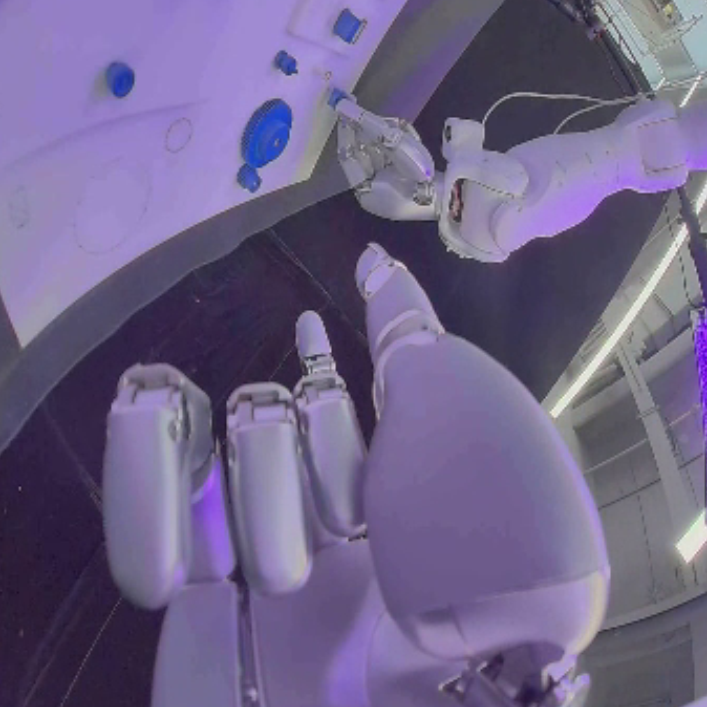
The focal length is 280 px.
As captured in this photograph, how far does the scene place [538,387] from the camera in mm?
1074

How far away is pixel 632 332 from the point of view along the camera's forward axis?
2.09 meters

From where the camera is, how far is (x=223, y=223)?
30.4 centimetres

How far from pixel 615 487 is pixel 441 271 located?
252.0 centimetres

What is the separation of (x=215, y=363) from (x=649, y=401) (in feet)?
9.62

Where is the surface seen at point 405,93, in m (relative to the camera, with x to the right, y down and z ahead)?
(0.090, -0.419, 0.472)

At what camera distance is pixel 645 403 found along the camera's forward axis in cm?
152.2

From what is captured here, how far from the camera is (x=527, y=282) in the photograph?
38.47 inches

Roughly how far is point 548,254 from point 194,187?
1190 mm

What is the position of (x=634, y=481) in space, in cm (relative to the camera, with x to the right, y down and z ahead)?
(250.6, 92.4, 161.6)

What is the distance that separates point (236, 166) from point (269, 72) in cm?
8.4

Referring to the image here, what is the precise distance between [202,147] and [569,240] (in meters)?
1.26

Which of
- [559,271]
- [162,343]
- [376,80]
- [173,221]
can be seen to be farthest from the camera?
[559,271]

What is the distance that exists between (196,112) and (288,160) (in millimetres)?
179

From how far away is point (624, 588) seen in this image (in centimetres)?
130.4

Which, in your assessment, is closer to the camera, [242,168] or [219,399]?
[242,168]

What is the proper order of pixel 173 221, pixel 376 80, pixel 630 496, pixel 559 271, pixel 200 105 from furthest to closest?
pixel 630 496
pixel 559 271
pixel 376 80
pixel 173 221
pixel 200 105

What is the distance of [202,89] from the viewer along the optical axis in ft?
0.50

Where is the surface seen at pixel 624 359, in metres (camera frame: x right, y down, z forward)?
(2.455, 0.019, 1.818)

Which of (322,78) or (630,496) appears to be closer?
(322,78)

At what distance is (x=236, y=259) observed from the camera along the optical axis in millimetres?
804

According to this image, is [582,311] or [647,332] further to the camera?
[647,332]

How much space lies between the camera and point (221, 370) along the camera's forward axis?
2.449ft
